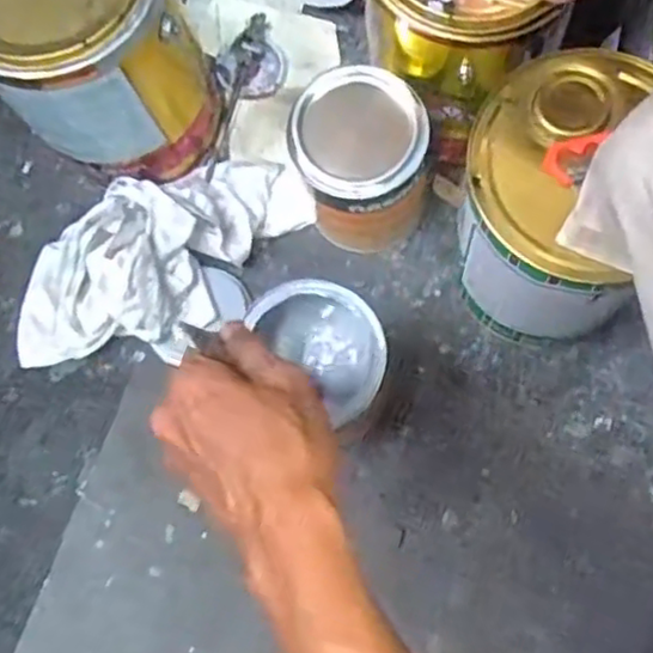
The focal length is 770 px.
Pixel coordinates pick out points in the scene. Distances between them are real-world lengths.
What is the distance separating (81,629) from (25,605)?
0.166 feet

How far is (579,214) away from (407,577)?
0.334 meters

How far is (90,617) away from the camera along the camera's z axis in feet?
2.098

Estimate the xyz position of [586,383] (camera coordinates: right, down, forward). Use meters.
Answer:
(0.223, 0.049, 0.644)

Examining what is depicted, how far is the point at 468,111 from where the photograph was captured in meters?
0.610

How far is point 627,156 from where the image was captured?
14.38 inches

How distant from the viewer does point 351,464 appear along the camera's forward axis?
65.2cm

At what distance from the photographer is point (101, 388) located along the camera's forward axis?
683 mm

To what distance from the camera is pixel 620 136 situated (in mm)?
374

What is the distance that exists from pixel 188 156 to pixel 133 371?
0.675 ft

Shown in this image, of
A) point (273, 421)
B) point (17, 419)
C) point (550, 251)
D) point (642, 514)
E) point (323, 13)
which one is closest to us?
point (273, 421)

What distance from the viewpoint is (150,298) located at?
647 mm

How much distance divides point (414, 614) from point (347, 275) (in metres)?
0.290

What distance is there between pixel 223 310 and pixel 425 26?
29.1cm

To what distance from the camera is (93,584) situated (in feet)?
2.112

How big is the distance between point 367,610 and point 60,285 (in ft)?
1.493

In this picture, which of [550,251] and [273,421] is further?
[550,251]

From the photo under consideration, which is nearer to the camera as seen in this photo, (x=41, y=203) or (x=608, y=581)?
(x=608, y=581)

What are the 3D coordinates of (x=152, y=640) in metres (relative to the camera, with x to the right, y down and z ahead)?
(-0.138, 0.252, 0.637)

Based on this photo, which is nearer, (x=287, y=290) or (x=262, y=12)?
(x=287, y=290)

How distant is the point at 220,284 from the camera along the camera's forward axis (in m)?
0.688

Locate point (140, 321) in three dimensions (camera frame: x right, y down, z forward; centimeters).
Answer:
(-15.2, -0.5, 65.6)

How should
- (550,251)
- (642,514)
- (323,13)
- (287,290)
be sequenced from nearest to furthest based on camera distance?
(550,251) → (287,290) → (642,514) → (323,13)
